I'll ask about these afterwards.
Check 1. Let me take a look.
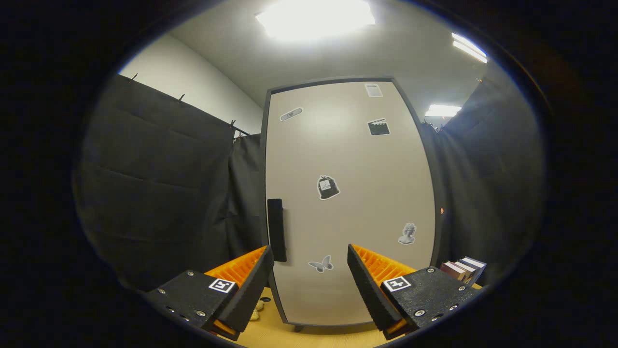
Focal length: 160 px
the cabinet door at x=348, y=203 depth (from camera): 285 millimetres
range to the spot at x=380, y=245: 250 millimetres
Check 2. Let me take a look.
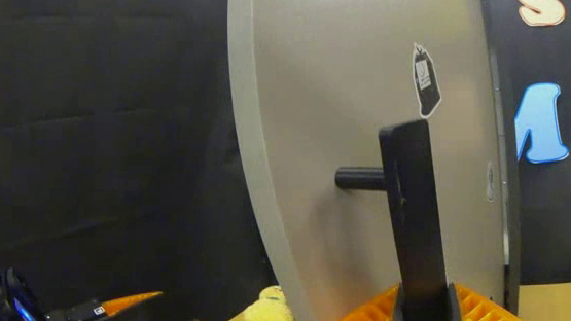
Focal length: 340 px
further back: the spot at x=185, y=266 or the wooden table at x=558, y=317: the spot at x=185, y=266
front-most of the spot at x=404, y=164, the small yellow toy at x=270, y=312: the spot at x=404, y=164
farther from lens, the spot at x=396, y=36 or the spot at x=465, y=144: the spot at x=465, y=144
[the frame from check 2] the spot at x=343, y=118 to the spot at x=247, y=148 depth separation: 20 millimetres
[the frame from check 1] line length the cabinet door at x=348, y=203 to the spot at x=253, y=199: 829 millimetres
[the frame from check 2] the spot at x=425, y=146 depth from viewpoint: 119 millimetres
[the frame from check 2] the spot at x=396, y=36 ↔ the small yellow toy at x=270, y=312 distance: 709 millimetres
